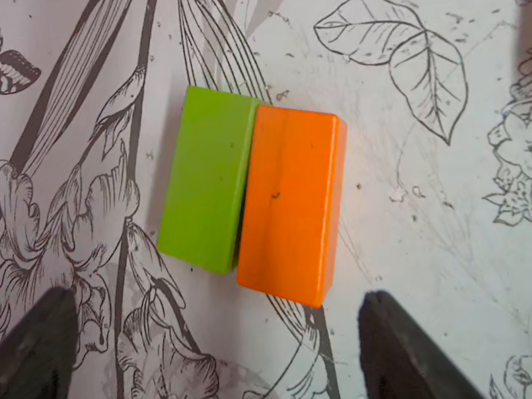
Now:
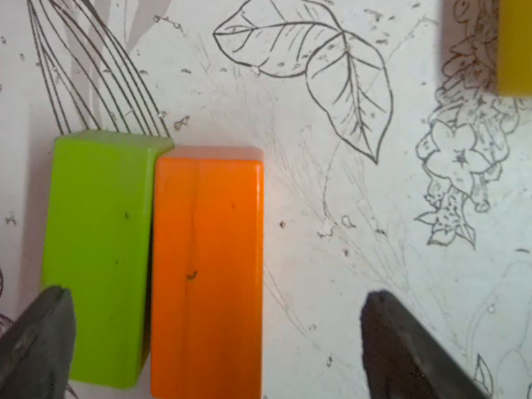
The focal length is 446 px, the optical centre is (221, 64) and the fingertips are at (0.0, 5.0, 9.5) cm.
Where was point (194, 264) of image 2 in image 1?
[278, 188]
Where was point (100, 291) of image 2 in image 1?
[207, 200]
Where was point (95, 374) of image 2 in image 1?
[198, 259]
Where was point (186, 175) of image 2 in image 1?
[278, 120]
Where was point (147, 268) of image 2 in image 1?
[243, 187]
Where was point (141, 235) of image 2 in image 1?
[240, 164]
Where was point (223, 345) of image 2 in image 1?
[294, 255]
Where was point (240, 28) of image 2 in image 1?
[336, 24]
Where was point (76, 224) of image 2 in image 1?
[195, 148]
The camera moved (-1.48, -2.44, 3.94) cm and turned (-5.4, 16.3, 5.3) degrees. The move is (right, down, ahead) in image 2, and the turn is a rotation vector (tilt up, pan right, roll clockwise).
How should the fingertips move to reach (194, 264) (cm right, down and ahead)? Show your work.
In image 1: (278, 188)
Lens distortion: small
Without the rotation = (278, 188) rotated by (5.4, -16.3, -5.3) degrees = (160, 144)
Parallax in y = 144 - 264 = -120 px
Pixels from centre = 144 - 64 = 80 px
Depth = (focal length * move down - pixels from centre * move ahead) / parallax = (446 * (-2.44) - 80 * 3.94) / (-120) = (-1088.24 - 315.2) / (-120) = -1403.44 / (-120) = 11.7 cm
Right of the camera ~ -0.7 cm
Down from the camera ~ 4.9 cm
Offset = (right, down, depth) - fingertips = (-0.7, 4.9, 11.7) - (0.0, 5.0, 9.5) = (-0.7, -0.1, 2.2) cm
Would the fingertips close on that exact spot? no
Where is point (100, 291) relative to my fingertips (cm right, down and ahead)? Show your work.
In image 1: (207, 200)
Lens distortion: small
Without the rotation = (207, 200) rotated by (5.4, -16.3, -5.3) degrees = (89, 167)
Parallax in y = 167 - 291 = -124 px
Pixels from centre = 167 - 64 = 103 px
Depth = (focal length * move down - pixels from centre * move ahead) / parallax = (446 * (-2.44) - 103 * 3.94) / (-124) = (-1088.24 - 405.82) / (-124) = -1494.06 / (-124) = 12.0 cm
Right of the camera ~ -3.3 cm
Down from the camera ~ 5.8 cm
Offset = (right, down, depth) - fingertips = (-3.3, 5.8, 12.0) - (0.0, 5.0, 9.5) = (-3.3, 0.8, 2.5) cm
Would the fingertips close on that exact spot? no
